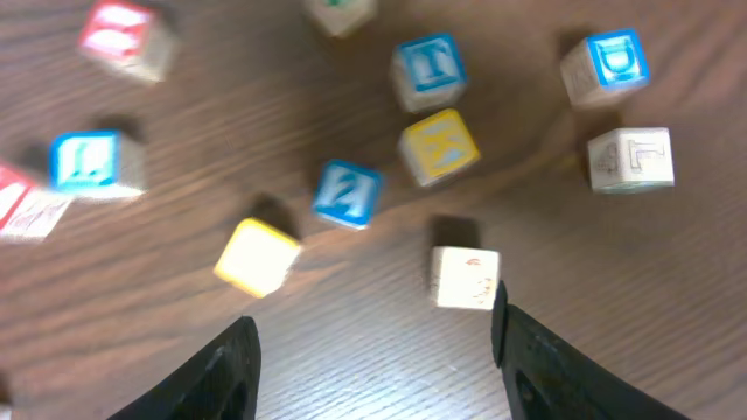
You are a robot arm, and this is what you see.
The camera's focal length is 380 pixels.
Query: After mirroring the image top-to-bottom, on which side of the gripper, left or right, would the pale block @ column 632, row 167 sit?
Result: right
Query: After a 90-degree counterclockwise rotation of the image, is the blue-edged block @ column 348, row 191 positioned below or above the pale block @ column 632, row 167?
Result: below
